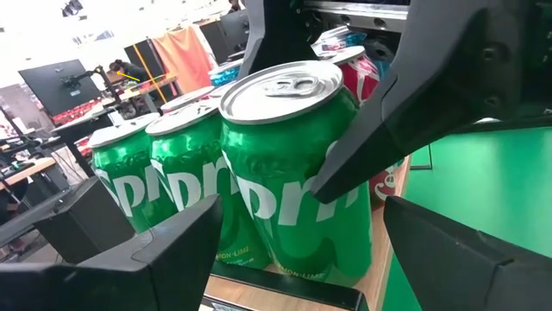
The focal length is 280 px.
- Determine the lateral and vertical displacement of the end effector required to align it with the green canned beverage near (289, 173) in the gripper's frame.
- left 0.006 meters / up 0.010 meters
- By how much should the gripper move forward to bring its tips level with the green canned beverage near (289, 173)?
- 0.011 meters
